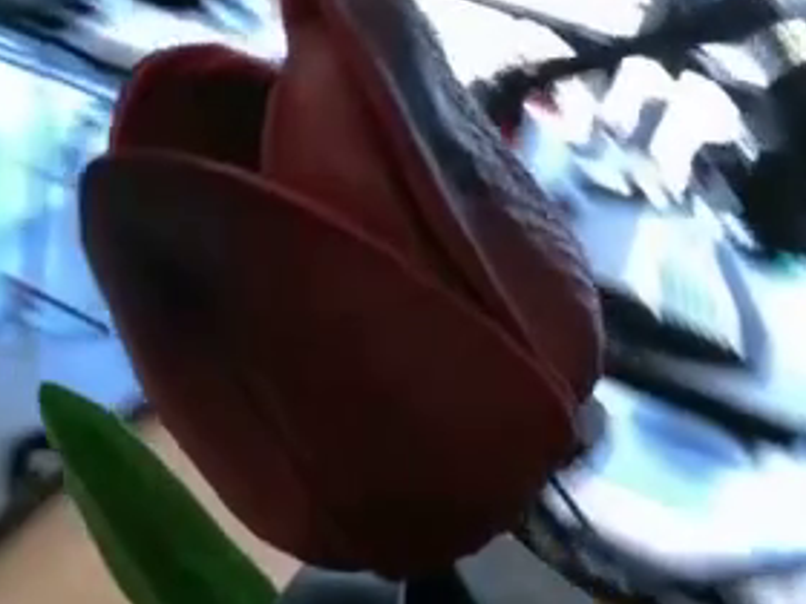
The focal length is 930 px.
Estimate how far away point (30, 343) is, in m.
2.40
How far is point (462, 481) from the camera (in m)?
0.09
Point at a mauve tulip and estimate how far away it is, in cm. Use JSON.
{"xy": [338, 266], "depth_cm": 8.6}
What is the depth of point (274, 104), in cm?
9.7
